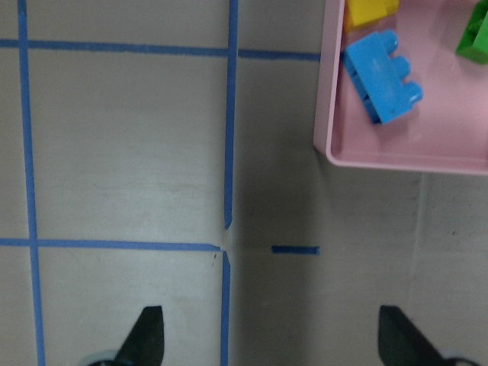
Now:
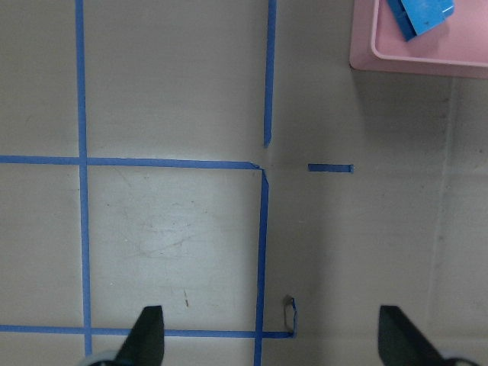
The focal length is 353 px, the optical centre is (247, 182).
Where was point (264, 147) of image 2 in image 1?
[225, 230]
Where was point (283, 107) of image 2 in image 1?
[245, 189]
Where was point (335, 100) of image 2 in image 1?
[300, 181]
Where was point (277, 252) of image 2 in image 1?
[240, 334]
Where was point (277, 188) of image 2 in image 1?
[240, 270]
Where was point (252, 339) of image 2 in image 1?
out of view
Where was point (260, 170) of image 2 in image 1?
[221, 252]
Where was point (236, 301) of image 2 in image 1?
out of view
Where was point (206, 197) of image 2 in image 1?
[164, 279]
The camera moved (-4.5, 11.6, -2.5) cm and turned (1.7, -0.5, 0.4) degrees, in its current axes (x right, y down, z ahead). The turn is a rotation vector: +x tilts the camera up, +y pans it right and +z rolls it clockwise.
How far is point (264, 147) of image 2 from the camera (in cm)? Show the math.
In image 1: (225, 230)
Lens distortion: small
Corrected for the turn = (225, 230) rotated by (-1.7, 0.5, -0.4) degrees = (228, 241)
Parallax in y = 241 − 147 = 94 px
Pixels from centre = 241 − 182 = 59 px
Depth = (focal length × move down − pixels from centre × move ahead) / parallax = (353 × 11.6 − 59 × (-2.5)) / 94 = (4094.8 − (-147.5)) / 94 = 4242.3 / 94 = 45.1 cm
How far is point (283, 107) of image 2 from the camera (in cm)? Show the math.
In image 1: (245, 189)
Lens distortion: small
Corrected for the turn = (245, 189) rotated by (-1.7, 0.5, -0.4) degrees = (248, 199)
Parallax in y = 199 − 107 = 92 px
Pixels from centre = 199 − 182 = 17 px
Depth = (focal length × move down − pixels from centre × move ahead) / parallax = (353 × 11.6 − 17 × (-2.5)) / 92 = (4094.8 − (-42.5)) / 92 = 4137.3 / 92 = 45.0 cm
